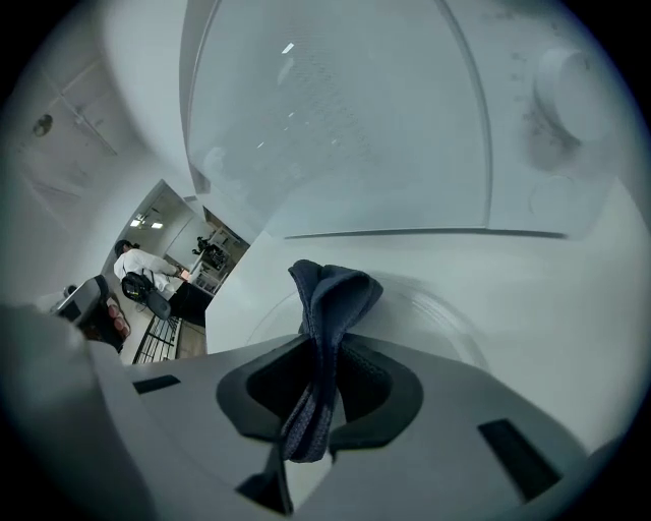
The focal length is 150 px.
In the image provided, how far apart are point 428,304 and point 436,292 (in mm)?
13

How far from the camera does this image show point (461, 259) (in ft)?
0.378

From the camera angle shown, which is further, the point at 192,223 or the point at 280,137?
the point at 192,223

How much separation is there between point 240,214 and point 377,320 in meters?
2.568

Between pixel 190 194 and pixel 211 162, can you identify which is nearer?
pixel 211 162

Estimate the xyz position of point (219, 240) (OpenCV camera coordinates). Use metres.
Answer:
(-3.700, -0.614, 4.816)

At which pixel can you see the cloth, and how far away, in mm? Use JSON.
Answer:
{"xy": [323, 335], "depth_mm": 87}

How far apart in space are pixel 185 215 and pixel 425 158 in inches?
294.87

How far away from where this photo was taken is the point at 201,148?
15.7cm

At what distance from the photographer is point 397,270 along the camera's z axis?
15.3 centimetres

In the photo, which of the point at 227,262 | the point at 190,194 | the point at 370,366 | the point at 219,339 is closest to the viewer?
the point at 370,366

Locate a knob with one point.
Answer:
(571, 82)

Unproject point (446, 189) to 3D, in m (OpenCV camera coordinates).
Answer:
(0.084, -0.047, 0.084)

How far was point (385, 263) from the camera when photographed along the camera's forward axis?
16.7 cm

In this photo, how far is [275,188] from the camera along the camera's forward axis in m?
0.178

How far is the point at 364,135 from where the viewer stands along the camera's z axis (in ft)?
0.269

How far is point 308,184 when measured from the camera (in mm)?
148

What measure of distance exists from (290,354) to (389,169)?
13.2 cm

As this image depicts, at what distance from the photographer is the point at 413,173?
88 mm
